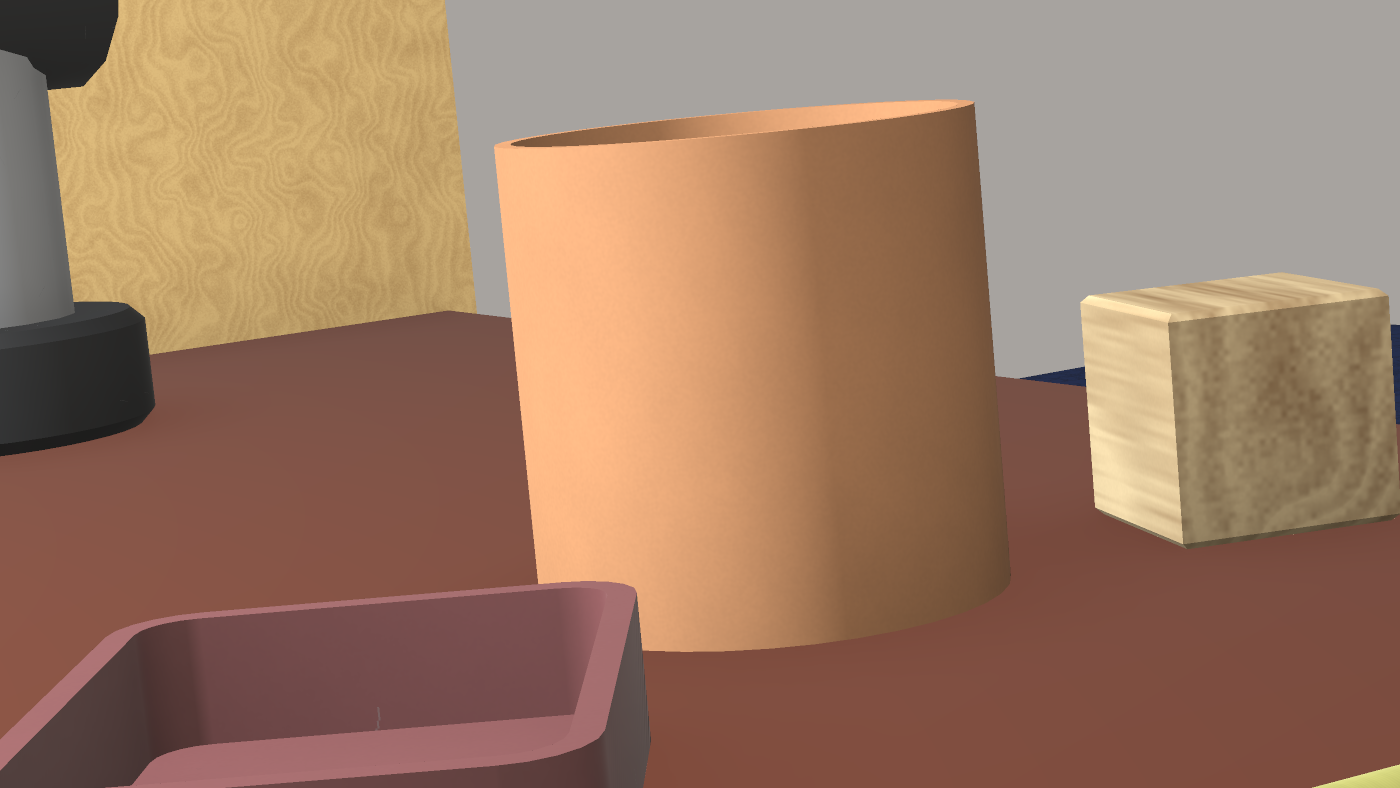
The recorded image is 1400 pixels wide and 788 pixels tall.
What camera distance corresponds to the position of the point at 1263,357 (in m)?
0.53

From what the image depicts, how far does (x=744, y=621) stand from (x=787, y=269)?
6.1 cm

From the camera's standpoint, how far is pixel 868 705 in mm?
443

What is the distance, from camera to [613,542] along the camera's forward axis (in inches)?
19.46

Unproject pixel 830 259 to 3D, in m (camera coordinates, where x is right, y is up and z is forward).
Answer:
(0.022, 0.023, 0.480)

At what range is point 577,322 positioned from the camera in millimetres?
491

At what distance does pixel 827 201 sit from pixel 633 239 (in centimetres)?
3.4

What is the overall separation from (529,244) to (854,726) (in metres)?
0.12

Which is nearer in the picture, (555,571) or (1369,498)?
(555,571)

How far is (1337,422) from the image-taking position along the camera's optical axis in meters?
0.54

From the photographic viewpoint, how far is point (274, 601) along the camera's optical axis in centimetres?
56.7

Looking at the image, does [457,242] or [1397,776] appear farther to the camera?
[457,242]

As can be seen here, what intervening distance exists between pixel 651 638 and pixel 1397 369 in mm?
5381

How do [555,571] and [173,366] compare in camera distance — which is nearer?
[555,571]

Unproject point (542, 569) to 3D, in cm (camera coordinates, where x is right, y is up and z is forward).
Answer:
(-2.9, -3.2, 51.7)

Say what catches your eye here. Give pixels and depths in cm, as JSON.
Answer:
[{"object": "mug", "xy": [760, 369], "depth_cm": 48.0}]

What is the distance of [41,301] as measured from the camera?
83.1cm

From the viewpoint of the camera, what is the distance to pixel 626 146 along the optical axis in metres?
0.48
